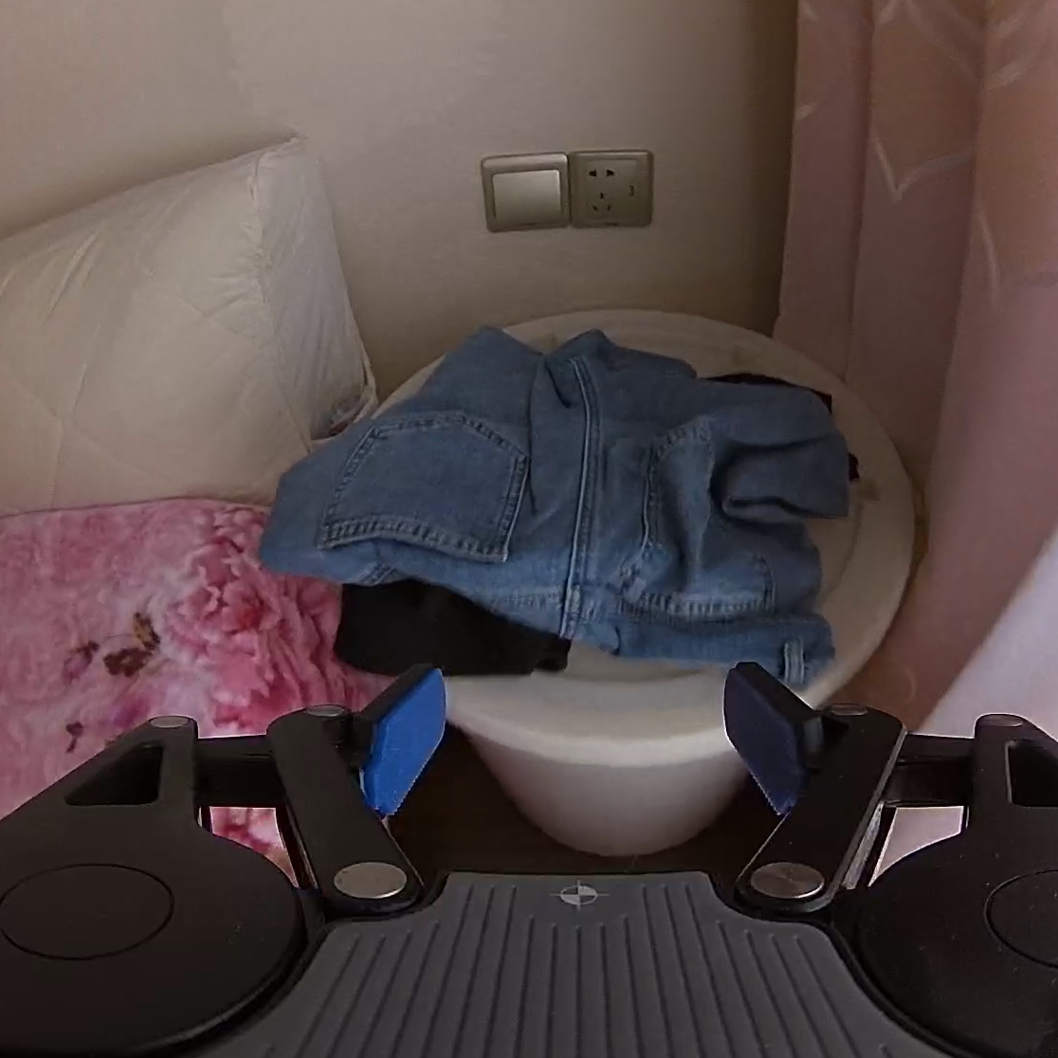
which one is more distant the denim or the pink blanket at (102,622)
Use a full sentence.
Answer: When the denim and the pink blanket are compared by camera distance, the farther is the pink blanket.
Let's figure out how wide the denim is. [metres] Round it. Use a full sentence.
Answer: The true width of the denim is 0.34 m.
